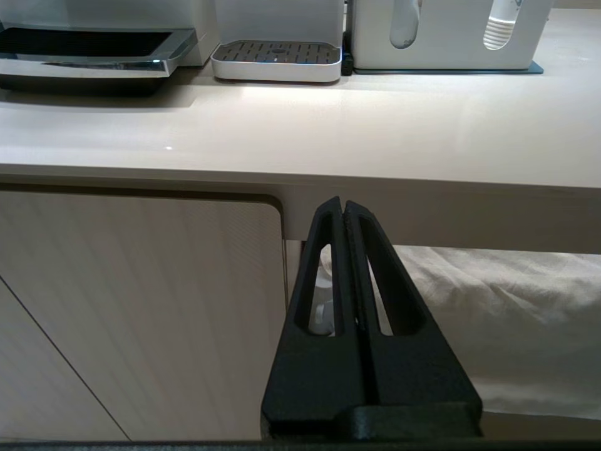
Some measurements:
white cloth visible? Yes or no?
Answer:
yes
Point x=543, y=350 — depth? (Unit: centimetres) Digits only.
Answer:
73.5
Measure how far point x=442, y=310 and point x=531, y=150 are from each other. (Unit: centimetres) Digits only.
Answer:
37.0
